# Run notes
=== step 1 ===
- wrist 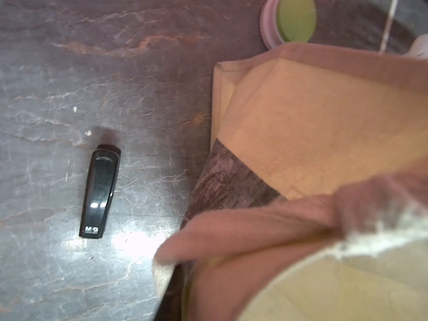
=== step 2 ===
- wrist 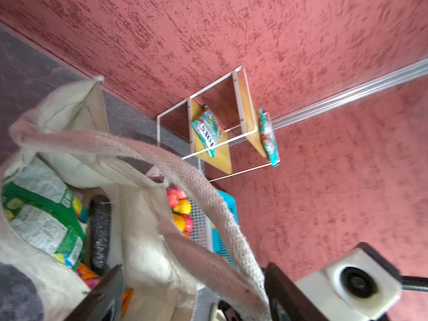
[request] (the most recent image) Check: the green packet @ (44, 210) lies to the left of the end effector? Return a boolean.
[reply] True
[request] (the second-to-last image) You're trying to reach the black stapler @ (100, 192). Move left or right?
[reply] Left
